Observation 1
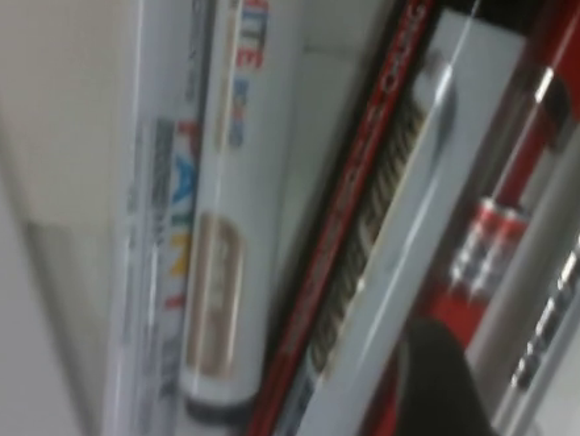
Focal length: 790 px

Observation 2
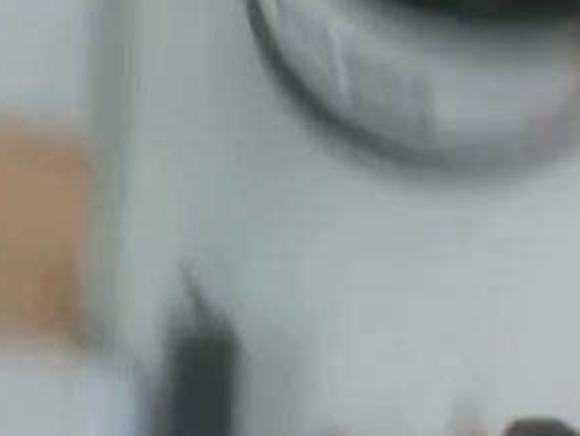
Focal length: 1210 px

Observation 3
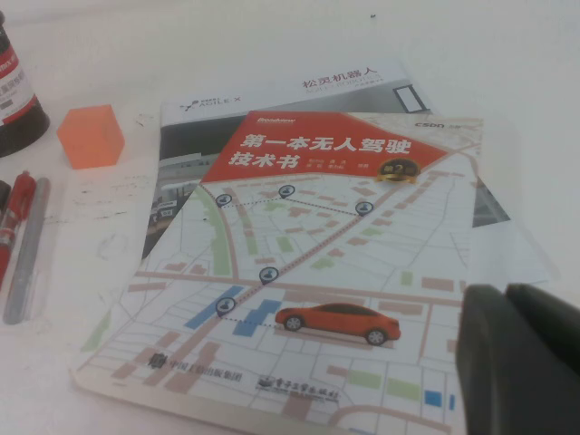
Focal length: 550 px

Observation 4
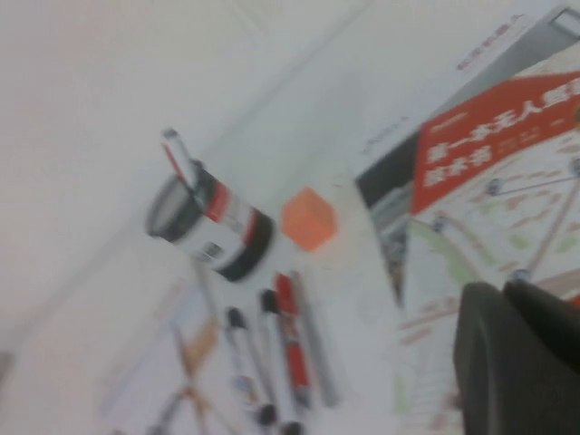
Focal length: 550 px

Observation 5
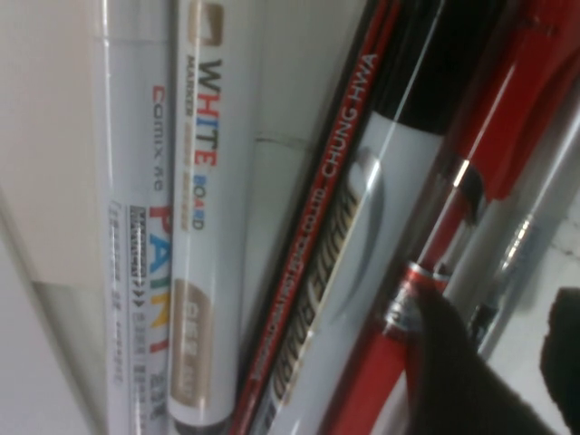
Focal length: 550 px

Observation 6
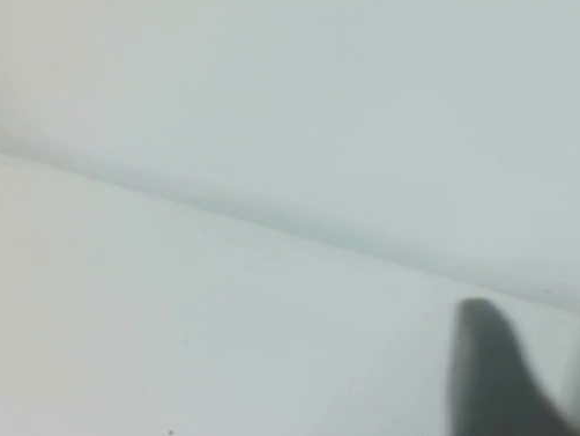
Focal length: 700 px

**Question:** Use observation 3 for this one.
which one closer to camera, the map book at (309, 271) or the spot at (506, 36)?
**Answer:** Closer: the map book at (309, 271)

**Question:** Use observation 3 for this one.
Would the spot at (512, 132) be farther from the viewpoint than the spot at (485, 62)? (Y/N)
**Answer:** N

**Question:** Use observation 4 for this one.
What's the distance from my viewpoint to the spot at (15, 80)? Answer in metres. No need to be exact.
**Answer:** Its depth is about 0.82 m.

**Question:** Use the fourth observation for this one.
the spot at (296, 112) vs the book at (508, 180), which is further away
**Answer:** That's the spot at (296, 112).

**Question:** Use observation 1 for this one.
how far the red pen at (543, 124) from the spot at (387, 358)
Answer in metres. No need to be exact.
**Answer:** 0.06 m or so.

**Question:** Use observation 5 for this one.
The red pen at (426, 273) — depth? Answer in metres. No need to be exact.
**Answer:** 0.12 m.

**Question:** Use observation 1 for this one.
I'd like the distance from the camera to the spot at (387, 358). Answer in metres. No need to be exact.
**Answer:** 0.16 m from the camera.

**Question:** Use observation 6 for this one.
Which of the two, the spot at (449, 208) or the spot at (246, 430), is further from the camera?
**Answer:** That would be the spot at (449, 208).

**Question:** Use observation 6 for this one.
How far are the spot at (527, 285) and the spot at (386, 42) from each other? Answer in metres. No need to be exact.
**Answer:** Just about 0.19 m.

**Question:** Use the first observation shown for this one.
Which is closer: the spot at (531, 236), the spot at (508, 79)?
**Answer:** the spot at (508, 79)

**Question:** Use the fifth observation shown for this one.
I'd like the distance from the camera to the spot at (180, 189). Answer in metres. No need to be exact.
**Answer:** Around 0.12 m.

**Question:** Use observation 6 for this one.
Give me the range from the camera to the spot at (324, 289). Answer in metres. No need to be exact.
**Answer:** Roughly 0.52 m.

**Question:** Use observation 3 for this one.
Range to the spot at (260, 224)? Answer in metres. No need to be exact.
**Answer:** I'd say 0.33 m.

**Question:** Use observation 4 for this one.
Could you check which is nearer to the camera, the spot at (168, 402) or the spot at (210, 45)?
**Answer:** The spot at (168, 402) is nearer the lens.

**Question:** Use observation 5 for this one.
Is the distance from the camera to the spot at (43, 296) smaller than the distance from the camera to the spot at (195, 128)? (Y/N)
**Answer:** N

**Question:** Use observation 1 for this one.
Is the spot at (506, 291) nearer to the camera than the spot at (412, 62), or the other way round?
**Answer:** The spot at (412, 62) is the nearer one.

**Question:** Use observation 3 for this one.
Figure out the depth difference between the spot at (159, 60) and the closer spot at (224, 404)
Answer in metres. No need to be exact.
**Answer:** Close to 0.34 m.

